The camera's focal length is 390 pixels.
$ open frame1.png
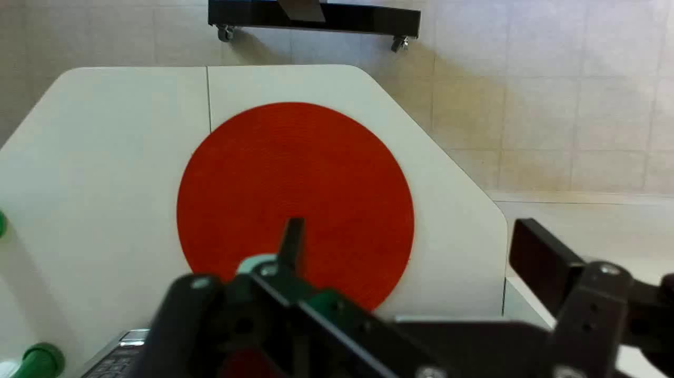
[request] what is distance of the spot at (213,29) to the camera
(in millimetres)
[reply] 1347
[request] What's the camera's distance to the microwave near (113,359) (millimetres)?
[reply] 533
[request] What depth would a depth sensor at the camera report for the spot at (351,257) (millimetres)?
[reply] 601
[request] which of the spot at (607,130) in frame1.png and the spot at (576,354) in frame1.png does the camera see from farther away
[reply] spot at (607,130) in frame1.png
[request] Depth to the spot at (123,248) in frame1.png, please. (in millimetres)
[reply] 631
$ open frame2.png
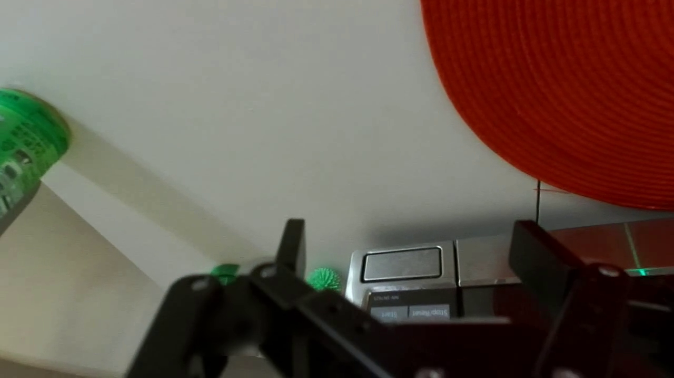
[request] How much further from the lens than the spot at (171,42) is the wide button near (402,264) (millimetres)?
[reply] 55
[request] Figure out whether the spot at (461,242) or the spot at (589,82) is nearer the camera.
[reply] spot at (589,82)
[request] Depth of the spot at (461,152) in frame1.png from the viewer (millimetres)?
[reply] 1353
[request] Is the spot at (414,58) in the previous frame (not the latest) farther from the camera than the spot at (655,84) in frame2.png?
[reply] yes
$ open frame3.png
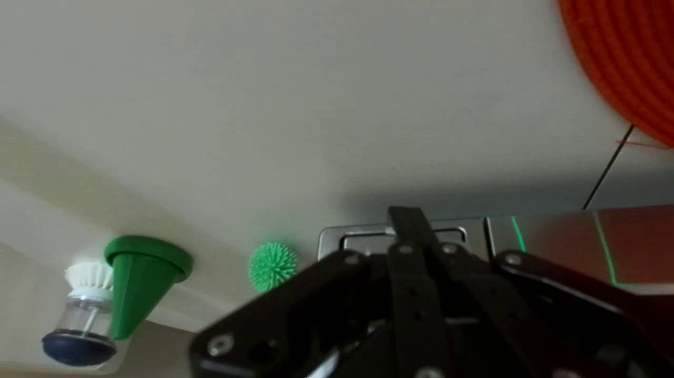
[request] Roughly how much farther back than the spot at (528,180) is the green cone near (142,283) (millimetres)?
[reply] 92
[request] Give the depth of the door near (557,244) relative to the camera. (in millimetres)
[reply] 185
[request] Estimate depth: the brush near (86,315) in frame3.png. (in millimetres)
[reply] 333
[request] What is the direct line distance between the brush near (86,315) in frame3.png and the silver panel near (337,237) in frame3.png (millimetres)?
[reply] 259
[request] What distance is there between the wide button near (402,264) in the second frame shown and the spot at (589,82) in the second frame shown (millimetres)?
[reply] 174
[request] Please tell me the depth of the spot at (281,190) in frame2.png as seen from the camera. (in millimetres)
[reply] 337
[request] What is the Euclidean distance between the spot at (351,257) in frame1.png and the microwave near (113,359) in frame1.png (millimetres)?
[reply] 360
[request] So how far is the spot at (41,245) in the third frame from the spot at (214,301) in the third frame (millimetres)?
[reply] 167
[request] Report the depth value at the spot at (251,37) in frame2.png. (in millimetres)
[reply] 239
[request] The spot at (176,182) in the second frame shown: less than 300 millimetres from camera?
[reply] no
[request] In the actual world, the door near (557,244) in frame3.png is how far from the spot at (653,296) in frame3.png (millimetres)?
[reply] 40
